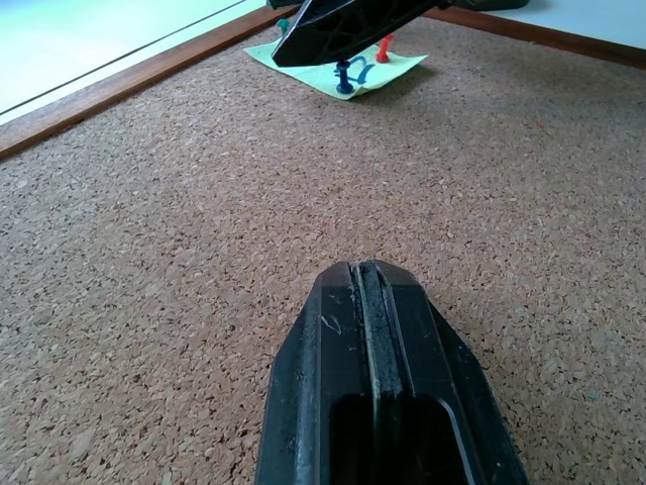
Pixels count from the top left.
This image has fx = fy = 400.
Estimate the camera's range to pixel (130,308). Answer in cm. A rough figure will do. The camera is separated from pixel (130,308) by 11 cm.
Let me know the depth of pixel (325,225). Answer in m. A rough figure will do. From the viewpoint of this photo, pixel (325,225) is 0.13 m away.
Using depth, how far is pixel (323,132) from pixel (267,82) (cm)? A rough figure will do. In the real scene, pixel (323,132) and pixel (267,82) are separated by 5 cm, point to point.
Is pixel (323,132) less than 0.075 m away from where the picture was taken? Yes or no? No
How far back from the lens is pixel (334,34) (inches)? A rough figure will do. Relative to the camera, pixel (334,34) sits at a depth of 6 in.
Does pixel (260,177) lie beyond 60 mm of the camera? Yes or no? Yes
